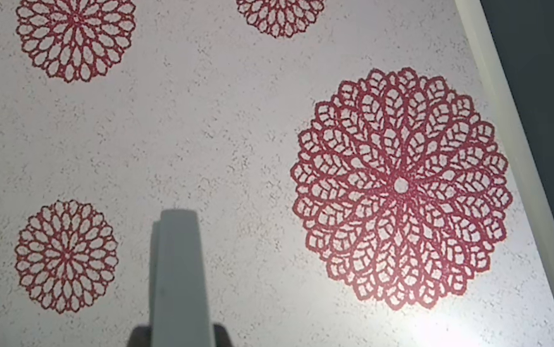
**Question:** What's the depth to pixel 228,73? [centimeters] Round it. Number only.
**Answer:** 72

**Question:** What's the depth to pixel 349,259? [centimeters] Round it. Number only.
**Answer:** 79

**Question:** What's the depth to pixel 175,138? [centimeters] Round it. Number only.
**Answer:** 71

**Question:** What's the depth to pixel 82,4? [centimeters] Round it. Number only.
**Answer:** 65

